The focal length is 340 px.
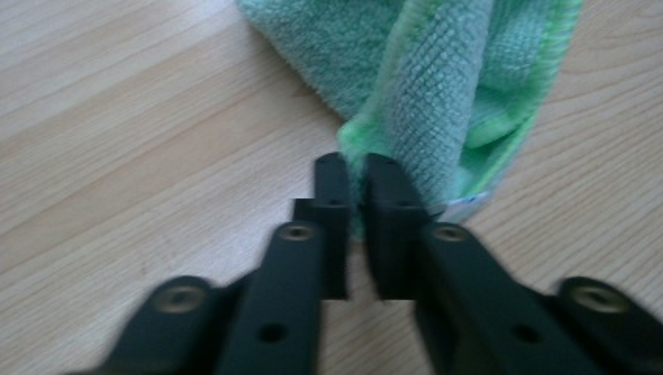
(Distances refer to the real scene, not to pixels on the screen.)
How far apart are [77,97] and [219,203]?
0.078m

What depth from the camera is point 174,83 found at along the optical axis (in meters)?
0.141

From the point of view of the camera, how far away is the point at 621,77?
14.4 centimetres

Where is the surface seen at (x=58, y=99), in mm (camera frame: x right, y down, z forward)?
(-112, -36, 138)

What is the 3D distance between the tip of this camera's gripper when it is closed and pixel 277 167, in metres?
0.033

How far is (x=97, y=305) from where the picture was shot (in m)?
0.113

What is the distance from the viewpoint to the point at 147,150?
131 millimetres

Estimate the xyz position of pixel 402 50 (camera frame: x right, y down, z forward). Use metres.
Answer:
(0.019, -0.037, 0.090)

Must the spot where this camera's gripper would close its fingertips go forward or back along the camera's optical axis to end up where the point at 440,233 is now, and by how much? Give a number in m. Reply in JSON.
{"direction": "back", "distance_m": 0.032}

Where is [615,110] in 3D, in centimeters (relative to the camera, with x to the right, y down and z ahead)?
(11.7, -3.2, 13.9)

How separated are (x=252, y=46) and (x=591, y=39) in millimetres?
151

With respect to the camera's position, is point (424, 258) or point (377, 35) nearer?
point (424, 258)

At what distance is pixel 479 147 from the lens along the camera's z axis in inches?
4.73

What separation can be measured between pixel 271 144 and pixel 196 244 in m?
0.046

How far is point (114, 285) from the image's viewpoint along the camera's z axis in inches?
4.54

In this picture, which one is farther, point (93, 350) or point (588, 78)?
point (588, 78)

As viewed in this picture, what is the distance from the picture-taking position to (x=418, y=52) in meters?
0.088

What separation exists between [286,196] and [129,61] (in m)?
0.092

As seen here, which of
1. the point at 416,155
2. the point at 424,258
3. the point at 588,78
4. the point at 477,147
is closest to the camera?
the point at 424,258

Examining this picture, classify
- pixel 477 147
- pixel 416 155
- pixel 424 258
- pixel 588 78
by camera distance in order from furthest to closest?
pixel 588 78 > pixel 477 147 > pixel 416 155 > pixel 424 258

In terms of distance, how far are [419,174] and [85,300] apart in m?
0.118

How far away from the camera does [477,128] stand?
0.118m

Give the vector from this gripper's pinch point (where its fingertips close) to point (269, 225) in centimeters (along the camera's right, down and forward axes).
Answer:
(-2.7, 1.8, 1.5)

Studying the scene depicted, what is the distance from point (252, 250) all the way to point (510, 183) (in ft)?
0.323

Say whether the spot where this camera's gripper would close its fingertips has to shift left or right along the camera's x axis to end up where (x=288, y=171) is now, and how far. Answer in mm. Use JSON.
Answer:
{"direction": "left", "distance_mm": 21}

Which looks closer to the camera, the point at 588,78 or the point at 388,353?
the point at 388,353

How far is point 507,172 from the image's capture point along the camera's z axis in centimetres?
12.5
